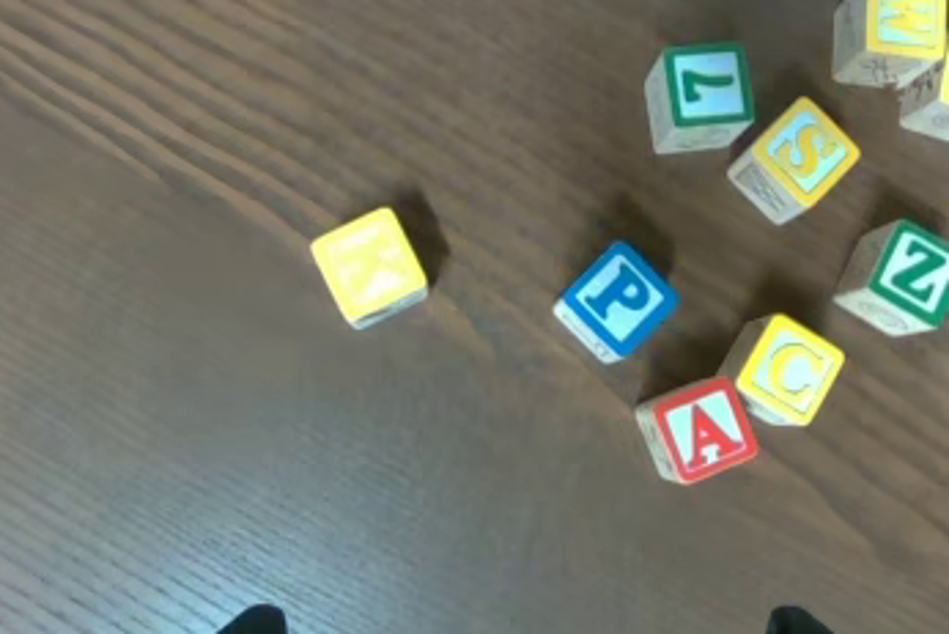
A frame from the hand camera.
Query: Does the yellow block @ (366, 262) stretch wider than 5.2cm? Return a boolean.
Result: false
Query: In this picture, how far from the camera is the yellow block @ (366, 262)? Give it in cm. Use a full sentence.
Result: In this image, the depth of the yellow block @ (366, 262) is roughly 30.2cm.
